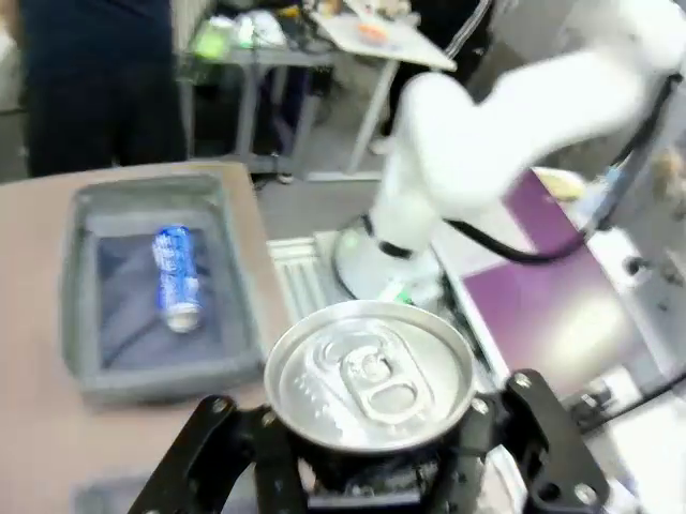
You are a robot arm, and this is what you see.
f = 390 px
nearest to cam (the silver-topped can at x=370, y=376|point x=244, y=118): the silver-topped can at x=370, y=376
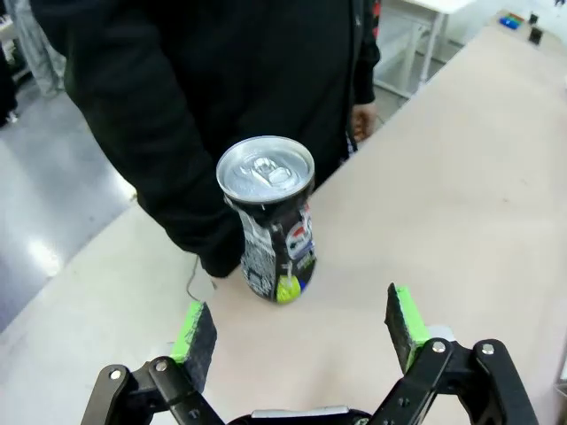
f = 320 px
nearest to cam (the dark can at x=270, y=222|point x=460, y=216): the dark can at x=270, y=222
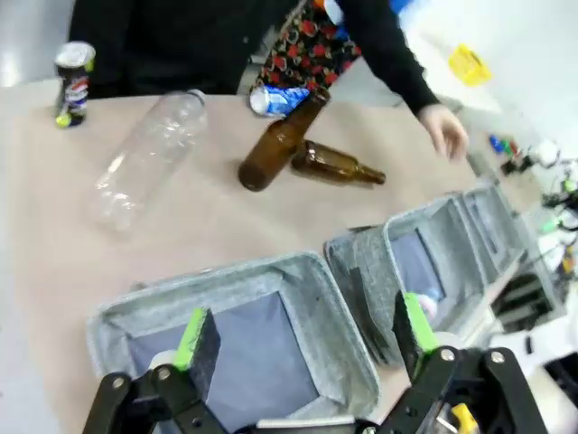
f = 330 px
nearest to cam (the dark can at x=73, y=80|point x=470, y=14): the dark can at x=73, y=80
